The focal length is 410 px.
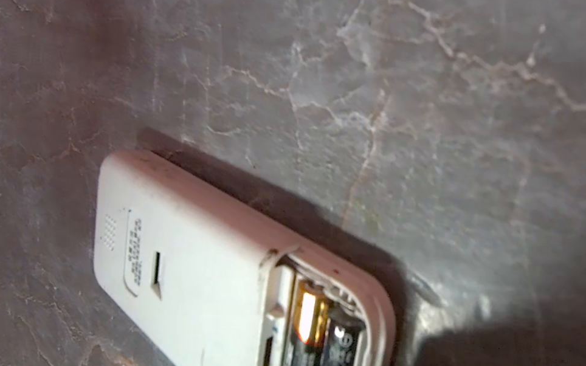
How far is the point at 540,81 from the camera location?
0.230 ft

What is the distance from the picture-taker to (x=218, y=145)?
0.149 metres

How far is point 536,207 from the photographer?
7.2cm

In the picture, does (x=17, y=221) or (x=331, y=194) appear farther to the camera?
(x=17, y=221)

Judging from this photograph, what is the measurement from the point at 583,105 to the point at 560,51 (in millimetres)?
11

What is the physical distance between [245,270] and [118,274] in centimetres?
7.6

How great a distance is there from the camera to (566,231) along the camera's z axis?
6.9 cm

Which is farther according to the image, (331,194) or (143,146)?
(143,146)

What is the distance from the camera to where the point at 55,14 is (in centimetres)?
24.6

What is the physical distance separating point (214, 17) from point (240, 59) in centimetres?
2.0

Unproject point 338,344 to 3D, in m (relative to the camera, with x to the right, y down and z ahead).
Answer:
(0.011, 0.035, 0.097)

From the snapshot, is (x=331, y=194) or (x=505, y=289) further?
(x=331, y=194)

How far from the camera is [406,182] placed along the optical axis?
0.094 m

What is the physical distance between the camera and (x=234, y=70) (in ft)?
0.458

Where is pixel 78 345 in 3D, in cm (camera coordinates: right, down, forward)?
(-10.7, 7.9, 25.2)

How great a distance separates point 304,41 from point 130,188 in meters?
0.080

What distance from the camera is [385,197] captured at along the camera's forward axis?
0.099 meters

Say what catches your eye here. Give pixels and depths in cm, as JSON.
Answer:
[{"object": "white remote", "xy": [217, 290], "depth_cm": 12.2}]
